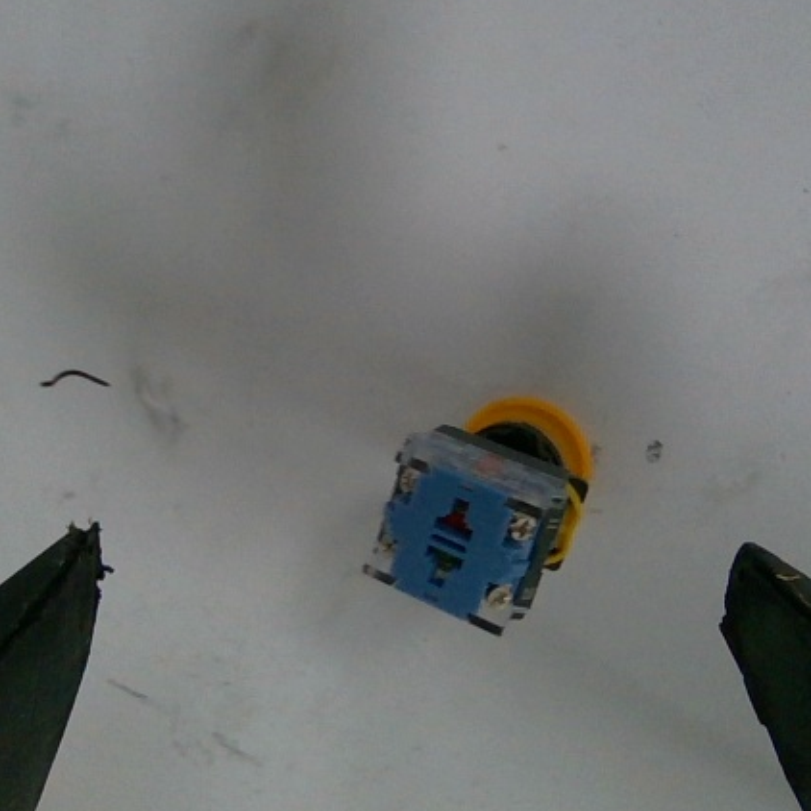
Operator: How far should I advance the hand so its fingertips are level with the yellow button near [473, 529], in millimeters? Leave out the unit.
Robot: 42
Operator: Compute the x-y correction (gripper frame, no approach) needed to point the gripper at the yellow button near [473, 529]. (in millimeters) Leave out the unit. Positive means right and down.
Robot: [19, 36]
